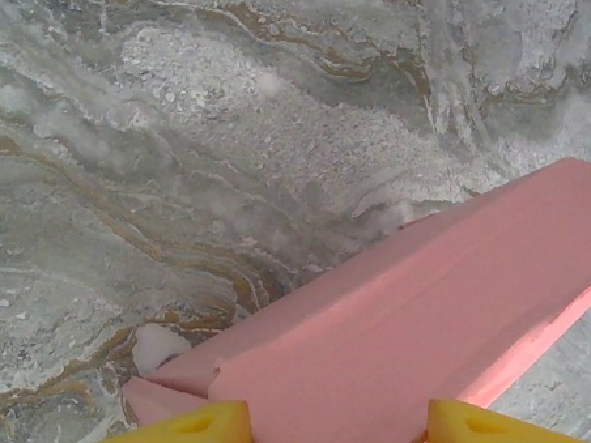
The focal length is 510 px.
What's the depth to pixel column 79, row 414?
0.184 meters
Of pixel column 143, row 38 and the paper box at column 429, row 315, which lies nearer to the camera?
The paper box at column 429, row 315
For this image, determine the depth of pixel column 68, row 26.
0.207 meters
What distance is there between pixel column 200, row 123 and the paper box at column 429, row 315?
0.143 meters
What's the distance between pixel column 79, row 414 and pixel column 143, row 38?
0.150 meters
